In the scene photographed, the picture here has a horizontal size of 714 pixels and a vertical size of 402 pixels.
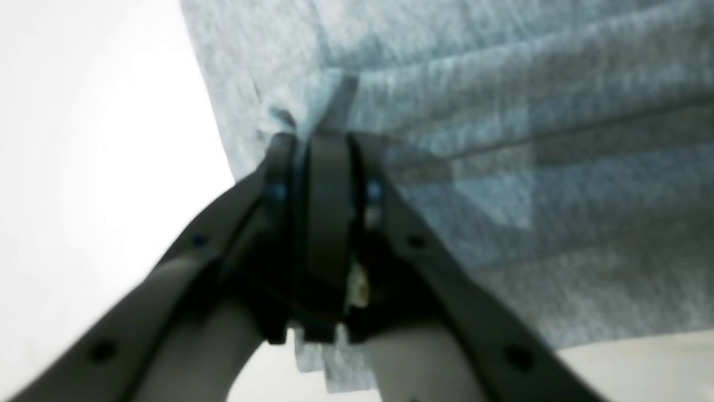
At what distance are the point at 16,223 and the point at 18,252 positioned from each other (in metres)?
0.01

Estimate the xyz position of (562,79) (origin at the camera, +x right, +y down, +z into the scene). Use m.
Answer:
(0.057, -0.034, 0.139)

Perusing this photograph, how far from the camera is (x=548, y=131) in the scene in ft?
0.47

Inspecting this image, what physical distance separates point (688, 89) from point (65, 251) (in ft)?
0.77

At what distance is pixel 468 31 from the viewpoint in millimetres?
142

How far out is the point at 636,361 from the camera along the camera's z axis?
18.3 centimetres

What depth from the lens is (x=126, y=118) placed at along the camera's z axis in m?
0.18

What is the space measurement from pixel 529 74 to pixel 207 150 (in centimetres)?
11.3

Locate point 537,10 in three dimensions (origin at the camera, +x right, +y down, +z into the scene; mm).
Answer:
(51, -54, 140)

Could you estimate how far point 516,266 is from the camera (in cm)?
15.5

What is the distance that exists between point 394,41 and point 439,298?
0.312 ft

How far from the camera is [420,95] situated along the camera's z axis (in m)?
0.14

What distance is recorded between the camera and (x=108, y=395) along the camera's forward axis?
0.06 m

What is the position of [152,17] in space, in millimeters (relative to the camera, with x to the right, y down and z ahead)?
(-73, -65, 167)

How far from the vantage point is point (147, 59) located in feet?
0.56

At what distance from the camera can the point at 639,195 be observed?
0.15 m

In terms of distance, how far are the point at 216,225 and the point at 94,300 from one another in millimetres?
154

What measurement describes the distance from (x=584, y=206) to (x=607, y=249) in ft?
0.06
